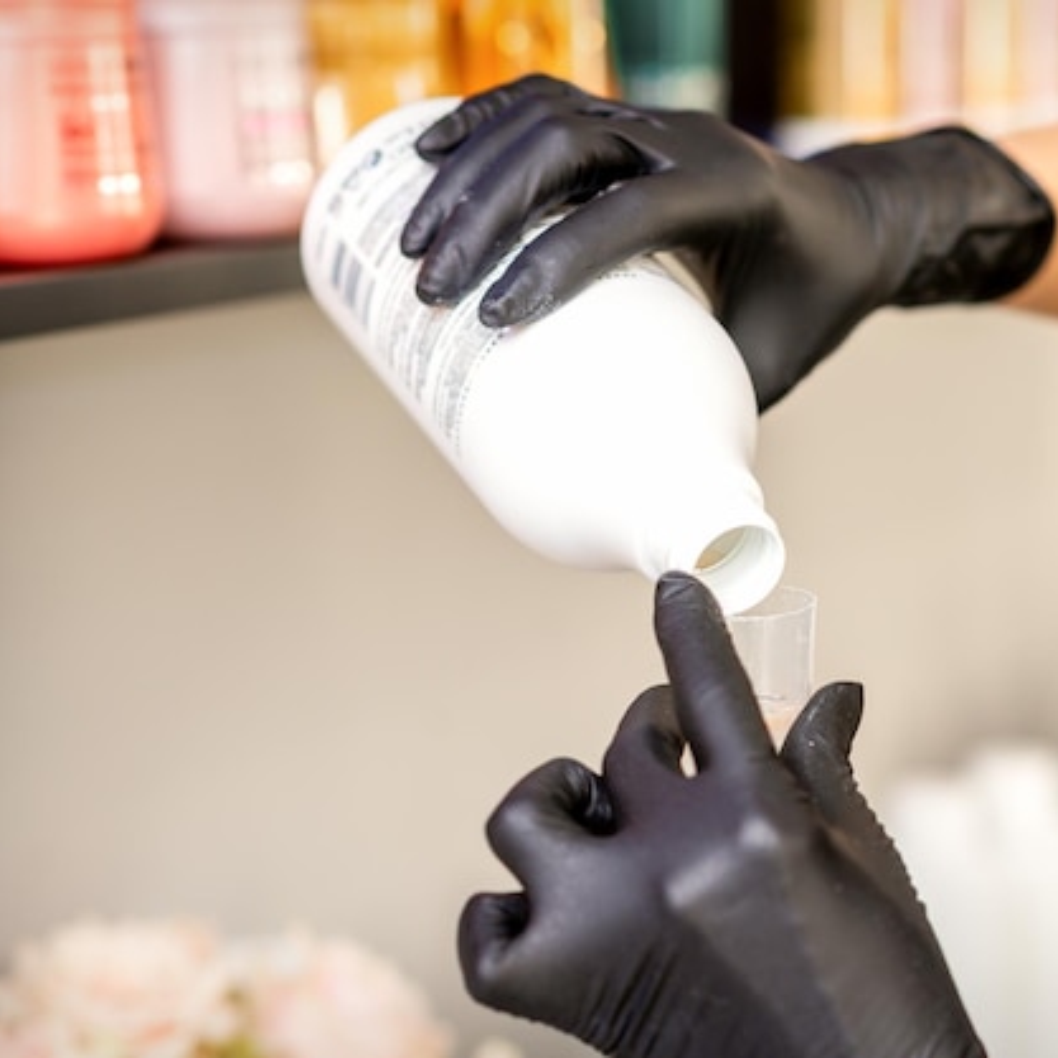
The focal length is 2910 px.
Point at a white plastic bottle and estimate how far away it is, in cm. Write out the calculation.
Pixel: (556, 389)
Edges: (313, 196), (780, 572)
Apparent span = √((780 - 313)² + (572 - 196)²) = 600 px
True span ≈ 16.7 cm
Distance = focal length · true span / apparent span = 2910 · 16.7 / 600 = 81.0 cm
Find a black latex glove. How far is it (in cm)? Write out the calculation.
Pixel: (716, 219)
Edges: (427, 194), (1046, 249)
Apparent span = √((1046 - 427)² + (249 - 194)²) = 621 px
True span ≈ 19.4 cm
Distance = focal length · true span / apparent span = 2910 · 19.4 / 621 = 90.9 cm
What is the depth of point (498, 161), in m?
0.844
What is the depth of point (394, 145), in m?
0.874
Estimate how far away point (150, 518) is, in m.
1.009
